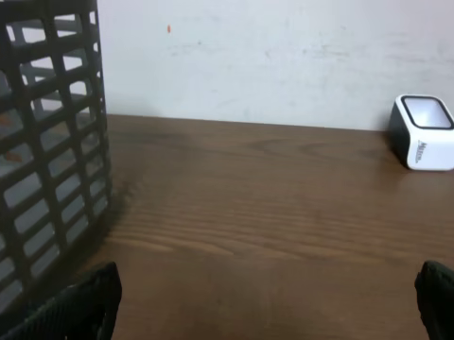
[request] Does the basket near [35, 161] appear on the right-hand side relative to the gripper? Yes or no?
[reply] no
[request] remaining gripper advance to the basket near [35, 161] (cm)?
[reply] 11.4
